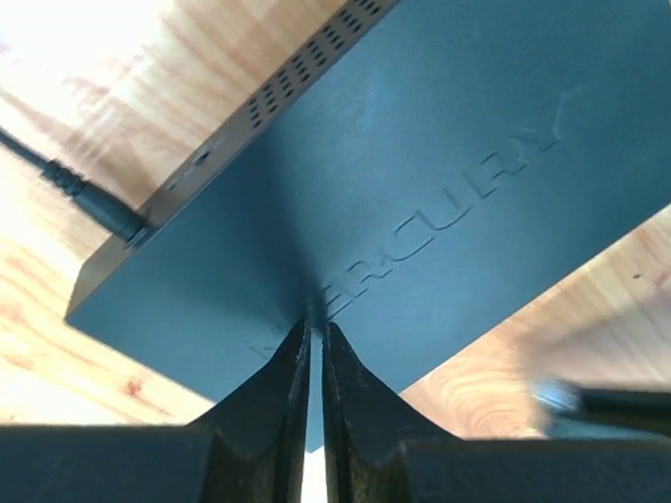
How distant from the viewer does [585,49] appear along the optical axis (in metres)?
0.12

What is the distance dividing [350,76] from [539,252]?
0.257 ft

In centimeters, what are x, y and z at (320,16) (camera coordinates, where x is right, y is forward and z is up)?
(-0.4, 12.7, 5.7)

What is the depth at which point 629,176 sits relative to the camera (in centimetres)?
14.2

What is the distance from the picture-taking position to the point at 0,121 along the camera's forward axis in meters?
0.12

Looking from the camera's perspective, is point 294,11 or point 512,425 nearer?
point 294,11

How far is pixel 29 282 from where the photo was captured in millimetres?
150

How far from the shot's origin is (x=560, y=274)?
15.8cm

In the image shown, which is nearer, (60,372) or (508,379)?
(60,372)

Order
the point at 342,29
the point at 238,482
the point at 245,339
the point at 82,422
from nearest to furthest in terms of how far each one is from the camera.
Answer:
the point at 238,482
the point at 342,29
the point at 245,339
the point at 82,422

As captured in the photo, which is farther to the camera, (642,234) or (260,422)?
(642,234)

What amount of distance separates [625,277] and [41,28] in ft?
0.68

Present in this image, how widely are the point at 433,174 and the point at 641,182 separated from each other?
0.202 feet

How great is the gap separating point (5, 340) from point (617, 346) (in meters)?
0.24

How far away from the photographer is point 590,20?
4.53 inches

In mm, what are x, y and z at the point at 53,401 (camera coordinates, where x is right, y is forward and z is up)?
(-101, 179, -54)

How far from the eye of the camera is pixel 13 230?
0.14 metres

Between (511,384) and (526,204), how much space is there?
114mm

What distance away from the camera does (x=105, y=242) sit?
0.14 meters

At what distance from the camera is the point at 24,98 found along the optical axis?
12.3cm

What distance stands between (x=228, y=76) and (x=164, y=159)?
2.8 centimetres

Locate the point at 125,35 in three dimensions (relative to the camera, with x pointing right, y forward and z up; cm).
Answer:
(-4.9, 12.0, 5.1)

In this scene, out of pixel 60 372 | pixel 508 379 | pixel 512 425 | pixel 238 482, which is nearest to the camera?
pixel 238 482
